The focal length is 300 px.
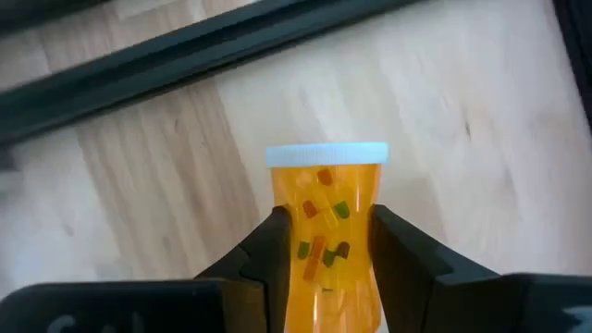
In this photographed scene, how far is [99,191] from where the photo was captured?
16.5 centimetres

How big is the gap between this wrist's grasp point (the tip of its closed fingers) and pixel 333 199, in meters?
0.02

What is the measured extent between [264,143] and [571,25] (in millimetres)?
176

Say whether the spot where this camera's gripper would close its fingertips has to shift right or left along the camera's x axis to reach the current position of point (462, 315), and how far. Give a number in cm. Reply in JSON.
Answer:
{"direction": "right", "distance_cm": 1.8}

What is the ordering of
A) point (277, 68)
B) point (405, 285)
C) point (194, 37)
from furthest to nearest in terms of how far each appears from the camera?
point (277, 68), point (194, 37), point (405, 285)

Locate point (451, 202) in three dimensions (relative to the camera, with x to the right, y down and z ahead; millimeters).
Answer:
(86, 18, 168)

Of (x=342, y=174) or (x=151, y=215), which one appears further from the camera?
(x=151, y=215)

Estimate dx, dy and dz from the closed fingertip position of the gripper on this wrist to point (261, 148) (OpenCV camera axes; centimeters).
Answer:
(-3.1, -3.1, 5.6)

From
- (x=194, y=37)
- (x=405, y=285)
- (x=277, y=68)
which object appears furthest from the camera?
(x=277, y=68)

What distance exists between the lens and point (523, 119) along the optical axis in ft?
0.55

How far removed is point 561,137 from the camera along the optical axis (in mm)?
167

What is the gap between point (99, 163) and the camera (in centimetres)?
16.4

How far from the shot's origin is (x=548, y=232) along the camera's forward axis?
0.557ft

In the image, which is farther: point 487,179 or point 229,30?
point 487,179

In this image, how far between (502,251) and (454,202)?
0.04 metres

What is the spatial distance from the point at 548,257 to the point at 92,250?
0.26m

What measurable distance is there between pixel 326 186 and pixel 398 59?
0.356ft

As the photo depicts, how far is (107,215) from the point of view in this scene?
0.542ft

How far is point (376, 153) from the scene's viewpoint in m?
0.09

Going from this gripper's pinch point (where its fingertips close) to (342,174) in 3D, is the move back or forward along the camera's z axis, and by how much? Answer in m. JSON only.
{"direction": "back", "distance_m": 0.020}

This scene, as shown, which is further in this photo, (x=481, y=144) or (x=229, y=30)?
(x=481, y=144)

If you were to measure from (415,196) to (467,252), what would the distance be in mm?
44

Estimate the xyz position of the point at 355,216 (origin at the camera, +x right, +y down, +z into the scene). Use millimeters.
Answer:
(18, 15, 93)

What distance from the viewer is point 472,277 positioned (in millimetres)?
59

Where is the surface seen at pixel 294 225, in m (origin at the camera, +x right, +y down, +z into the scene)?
(-0.001, 0.018, 0.096)

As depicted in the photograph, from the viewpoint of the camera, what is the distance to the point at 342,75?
16.4 cm

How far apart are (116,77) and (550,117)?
230 mm
